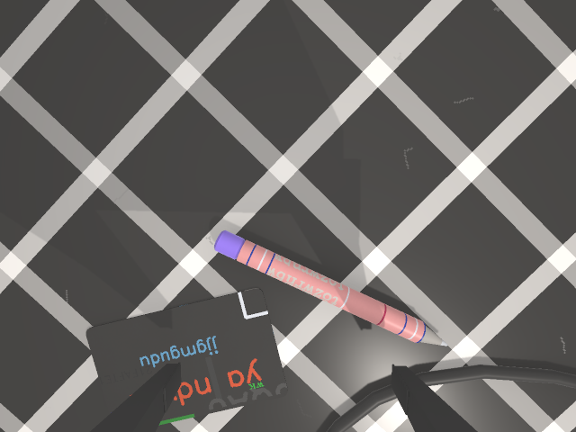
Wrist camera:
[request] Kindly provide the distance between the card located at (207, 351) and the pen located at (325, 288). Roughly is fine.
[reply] Somewhere around 6 centimeters.
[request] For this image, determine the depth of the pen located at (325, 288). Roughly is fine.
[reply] 13 centimeters or so.
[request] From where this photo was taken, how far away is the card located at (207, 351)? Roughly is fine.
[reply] 14 centimeters.
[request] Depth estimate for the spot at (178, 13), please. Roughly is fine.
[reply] Somewhere near 13 centimeters.
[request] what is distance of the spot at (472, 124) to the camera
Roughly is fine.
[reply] The camera is 13 centimeters from the spot at (472, 124).
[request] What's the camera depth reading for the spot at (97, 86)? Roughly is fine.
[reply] 13 centimeters or so.
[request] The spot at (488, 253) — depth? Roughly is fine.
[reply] Roughly 13 centimeters.
